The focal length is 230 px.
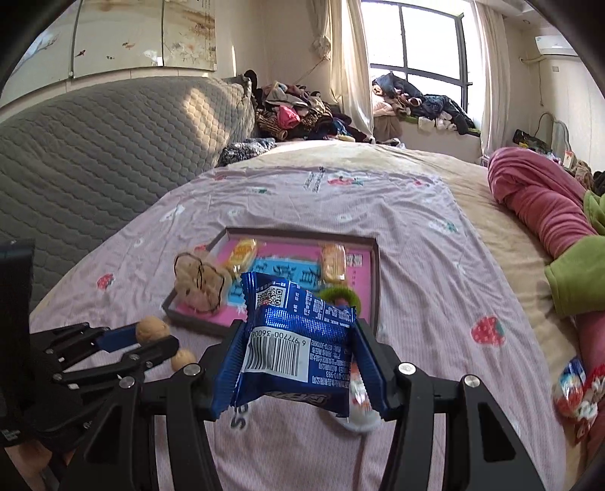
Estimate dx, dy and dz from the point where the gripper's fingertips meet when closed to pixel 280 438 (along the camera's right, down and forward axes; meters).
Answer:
(-0.020, 0.134, 0.050)

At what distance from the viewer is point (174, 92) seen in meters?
0.761

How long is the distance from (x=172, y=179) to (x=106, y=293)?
0.680m

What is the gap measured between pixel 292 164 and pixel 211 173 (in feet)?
1.157

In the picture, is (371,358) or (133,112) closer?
(371,358)

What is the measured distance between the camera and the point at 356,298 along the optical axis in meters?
0.298

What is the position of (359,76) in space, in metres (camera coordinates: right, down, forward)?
(0.599, -1.924, 1.737)

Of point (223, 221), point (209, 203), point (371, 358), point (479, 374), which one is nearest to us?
point (371, 358)

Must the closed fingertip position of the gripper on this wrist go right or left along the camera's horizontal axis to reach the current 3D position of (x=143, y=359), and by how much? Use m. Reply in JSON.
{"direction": "left", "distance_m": 0.110}

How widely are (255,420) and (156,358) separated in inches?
4.96

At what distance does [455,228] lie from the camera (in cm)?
45.7

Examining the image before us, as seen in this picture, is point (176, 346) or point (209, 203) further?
point (209, 203)

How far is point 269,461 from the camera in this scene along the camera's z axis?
0.158 metres

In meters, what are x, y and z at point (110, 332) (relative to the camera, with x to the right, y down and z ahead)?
(-0.160, 0.057, 0.140)

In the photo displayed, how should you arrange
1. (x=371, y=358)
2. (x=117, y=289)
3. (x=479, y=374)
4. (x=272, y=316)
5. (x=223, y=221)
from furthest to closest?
(x=223, y=221)
(x=117, y=289)
(x=479, y=374)
(x=272, y=316)
(x=371, y=358)

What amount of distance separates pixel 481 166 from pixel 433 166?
1.887 ft

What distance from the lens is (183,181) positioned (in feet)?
2.981

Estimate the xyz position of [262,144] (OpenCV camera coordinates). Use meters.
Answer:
(-0.230, -0.736, 1.282)

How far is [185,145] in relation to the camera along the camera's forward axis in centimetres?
89.2

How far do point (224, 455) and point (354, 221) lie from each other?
470 mm

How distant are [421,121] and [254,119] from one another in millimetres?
1841

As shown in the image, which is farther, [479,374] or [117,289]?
[117,289]

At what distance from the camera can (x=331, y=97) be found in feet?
6.425

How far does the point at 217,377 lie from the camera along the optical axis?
0.223 ft

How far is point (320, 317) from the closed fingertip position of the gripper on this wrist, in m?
0.023

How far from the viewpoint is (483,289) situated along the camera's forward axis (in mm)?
308

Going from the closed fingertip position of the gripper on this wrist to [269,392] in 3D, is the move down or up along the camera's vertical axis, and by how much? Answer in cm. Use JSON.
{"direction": "down", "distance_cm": 2.0}
